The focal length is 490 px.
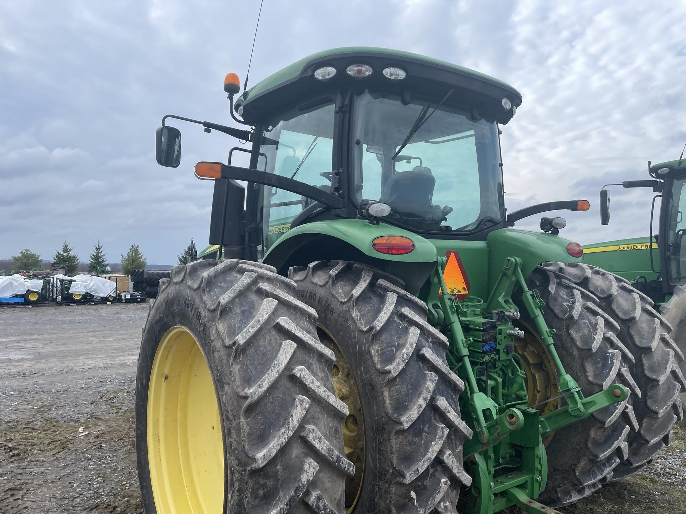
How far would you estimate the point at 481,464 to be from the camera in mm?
2301

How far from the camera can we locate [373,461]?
2072mm

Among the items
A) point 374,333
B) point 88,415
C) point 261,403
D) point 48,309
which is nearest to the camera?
point 261,403

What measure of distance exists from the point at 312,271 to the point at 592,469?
1.99m

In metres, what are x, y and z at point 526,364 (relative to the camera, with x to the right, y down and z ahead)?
(1.18, 0.69, 3.12)

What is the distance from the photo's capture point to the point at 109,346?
35.1ft

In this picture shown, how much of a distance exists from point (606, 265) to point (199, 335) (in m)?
7.24

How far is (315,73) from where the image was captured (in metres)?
2.76

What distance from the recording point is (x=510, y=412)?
7.11ft

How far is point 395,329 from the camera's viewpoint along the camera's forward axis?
82.7 inches

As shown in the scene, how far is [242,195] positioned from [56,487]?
248 centimetres

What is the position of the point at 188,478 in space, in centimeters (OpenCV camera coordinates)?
(-87, 125, 273)

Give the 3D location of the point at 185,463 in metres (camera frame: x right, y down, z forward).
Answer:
(-0.90, 1.17, 2.76)

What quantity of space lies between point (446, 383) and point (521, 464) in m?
0.90

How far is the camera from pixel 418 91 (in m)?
2.96

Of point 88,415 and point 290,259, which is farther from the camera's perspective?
point 88,415

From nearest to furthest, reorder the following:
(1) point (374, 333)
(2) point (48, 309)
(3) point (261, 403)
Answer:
1. (3) point (261, 403)
2. (1) point (374, 333)
3. (2) point (48, 309)

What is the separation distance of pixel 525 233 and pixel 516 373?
3.16 ft

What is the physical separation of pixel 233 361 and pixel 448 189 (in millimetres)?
1911

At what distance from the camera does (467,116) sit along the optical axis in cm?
325

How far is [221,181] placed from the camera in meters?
3.63

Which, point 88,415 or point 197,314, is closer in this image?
point 197,314

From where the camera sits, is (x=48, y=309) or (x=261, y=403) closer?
(x=261, y=403)
